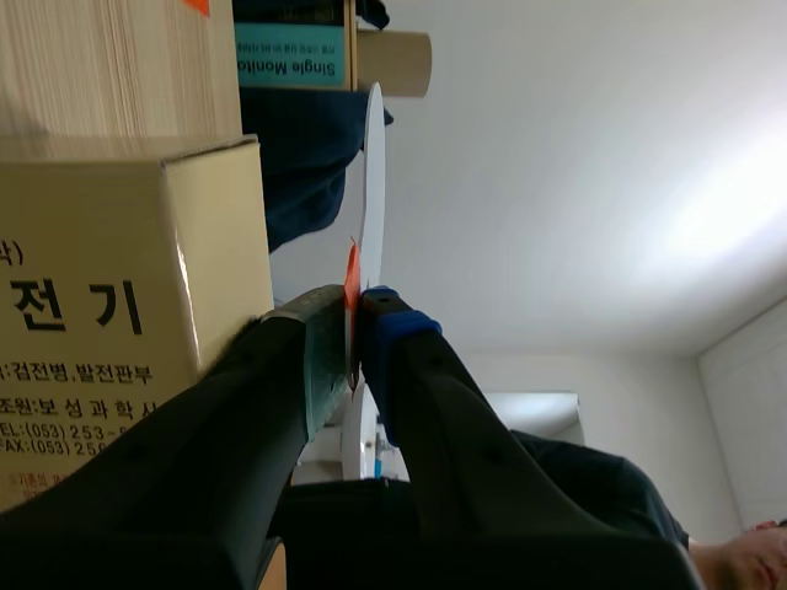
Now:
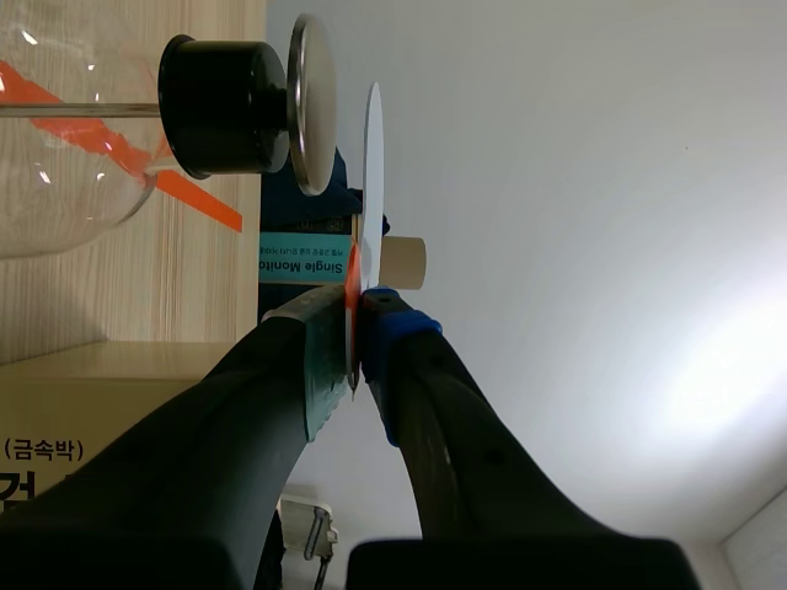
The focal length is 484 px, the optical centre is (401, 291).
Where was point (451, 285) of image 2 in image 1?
[458, 99]
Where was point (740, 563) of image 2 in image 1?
[710, 372]
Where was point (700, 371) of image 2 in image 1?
[713, 196]
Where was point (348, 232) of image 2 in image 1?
[340, 24]
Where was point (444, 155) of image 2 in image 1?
out of view
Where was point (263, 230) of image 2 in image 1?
[239, 20]
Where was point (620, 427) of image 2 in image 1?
[621, 252]
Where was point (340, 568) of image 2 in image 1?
hidden
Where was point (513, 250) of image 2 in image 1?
[530, 56]
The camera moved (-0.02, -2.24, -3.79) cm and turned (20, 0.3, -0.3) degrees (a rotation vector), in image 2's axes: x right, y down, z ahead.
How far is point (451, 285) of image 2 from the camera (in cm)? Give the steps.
Match in image 1: (458, 99)
Lens distortion: small
Without the rotation = (458, 99) rotated by (-20, -0.3, 0.3) degrees = (452, 277)
Disparity in y = 277 - 285 = -8 px, too small to triangulate
Estimated depth ≈ 130.7 cm
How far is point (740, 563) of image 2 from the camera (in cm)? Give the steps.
Match in image 1: (710, 372)
Lens distortion: small
Without the rotation = (710, 372) rotated by (-20, -0.3, 0.3) degrees = (746, 566)
Disparity in x = 746 - 740 = 6 px, too small to triangulate
Estimated depth ≈ 226.3 cm
